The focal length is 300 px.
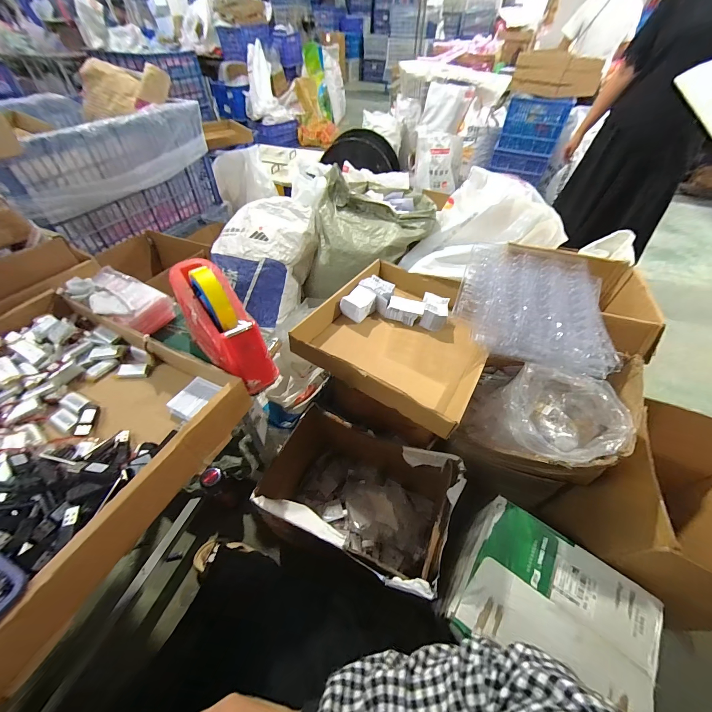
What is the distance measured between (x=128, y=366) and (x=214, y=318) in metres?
0.162

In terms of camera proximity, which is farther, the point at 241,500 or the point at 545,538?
the point at 241,500

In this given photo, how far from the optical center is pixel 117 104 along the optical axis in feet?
4.052

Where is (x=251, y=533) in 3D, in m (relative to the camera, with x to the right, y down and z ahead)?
(-0.337, 0.574, 0.968)

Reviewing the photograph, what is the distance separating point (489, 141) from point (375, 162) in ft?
3.827

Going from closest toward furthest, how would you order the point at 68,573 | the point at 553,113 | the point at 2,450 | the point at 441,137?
the point at 68,573 < the point at 2,450 < the point at 553,113 < the point at 441,137

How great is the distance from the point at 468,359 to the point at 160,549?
3.169 ft

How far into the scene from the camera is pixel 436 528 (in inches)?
25.70

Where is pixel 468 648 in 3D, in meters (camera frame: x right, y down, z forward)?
(0.099, 0.257, 0.263)

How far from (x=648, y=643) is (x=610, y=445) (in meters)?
0.372

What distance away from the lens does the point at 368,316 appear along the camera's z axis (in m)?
0.753

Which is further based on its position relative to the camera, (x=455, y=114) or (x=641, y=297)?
(x=455, y=114)

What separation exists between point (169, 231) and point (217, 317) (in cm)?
131.9

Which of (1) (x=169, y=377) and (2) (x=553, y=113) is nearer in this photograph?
(1) (x=169, y=377)

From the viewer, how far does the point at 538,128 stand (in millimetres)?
1849

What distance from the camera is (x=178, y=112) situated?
3.892 feet

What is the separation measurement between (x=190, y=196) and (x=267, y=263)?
0.665 meters

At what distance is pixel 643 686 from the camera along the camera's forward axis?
50.3 cm

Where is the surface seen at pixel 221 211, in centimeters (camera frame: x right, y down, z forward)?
(-72.7, -78.3, 161.8)

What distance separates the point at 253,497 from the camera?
0.675m

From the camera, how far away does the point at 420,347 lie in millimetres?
701

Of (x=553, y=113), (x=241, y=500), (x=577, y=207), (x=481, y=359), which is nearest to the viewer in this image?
(x=481, y=359)

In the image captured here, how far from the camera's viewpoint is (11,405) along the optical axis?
388 mm
